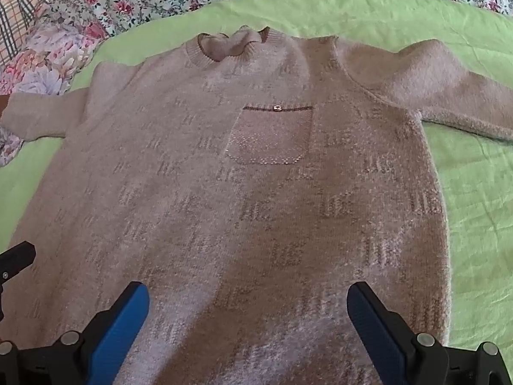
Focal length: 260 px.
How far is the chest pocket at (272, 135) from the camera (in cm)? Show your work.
Real size ≈ 8.0 cm
Edges: (229, 134), (310, 136)
Size in the image = √((310 − 229)² + (136 − 134)²) = 81 px
Distance from the camera = focal length × real size ÷ size in the image = 260 × 8.0 ÷ 81 = 25.7 cm
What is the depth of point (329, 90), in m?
0.265
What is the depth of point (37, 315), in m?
0.183
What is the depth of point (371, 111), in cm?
21.6
